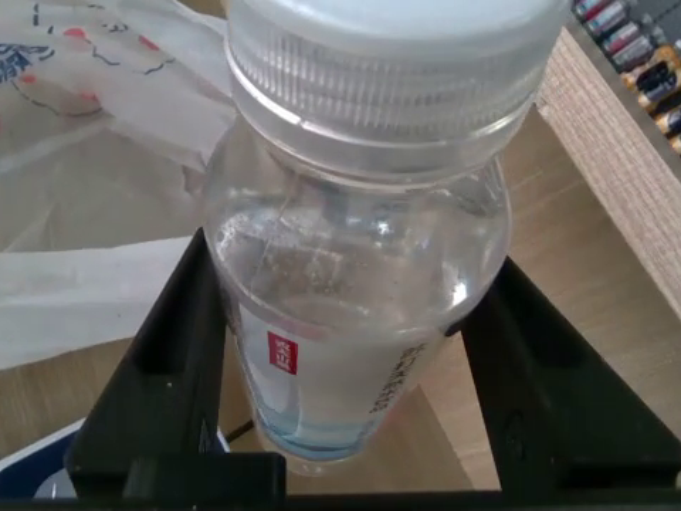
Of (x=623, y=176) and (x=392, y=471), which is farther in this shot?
(x=392, y=471)

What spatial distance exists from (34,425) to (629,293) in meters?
0.316

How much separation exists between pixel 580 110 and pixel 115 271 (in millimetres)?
205

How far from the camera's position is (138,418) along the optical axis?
0.069 metres

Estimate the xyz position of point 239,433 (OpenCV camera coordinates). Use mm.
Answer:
(-65, 113, 286)

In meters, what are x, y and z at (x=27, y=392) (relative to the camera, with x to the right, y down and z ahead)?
(-0.162, 0.071, 0.222)

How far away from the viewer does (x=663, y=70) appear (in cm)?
146.2

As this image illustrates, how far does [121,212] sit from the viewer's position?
1.013ft

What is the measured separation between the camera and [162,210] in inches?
13.03

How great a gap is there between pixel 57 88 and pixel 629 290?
377 mm

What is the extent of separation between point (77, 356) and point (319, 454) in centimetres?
17.0

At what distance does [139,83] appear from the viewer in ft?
1.049

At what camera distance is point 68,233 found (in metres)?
0.280

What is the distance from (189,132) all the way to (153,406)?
1.044ft

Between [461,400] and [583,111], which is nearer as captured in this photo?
[583,111]

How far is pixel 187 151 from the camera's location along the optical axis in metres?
0.361

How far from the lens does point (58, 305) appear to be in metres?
0.161

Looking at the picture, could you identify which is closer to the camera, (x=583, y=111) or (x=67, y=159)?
(x=583, y=111)

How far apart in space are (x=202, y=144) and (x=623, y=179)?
11.20 inches

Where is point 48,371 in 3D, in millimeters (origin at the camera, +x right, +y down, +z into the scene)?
(-157, 62, 232)

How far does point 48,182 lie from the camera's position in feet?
0.933
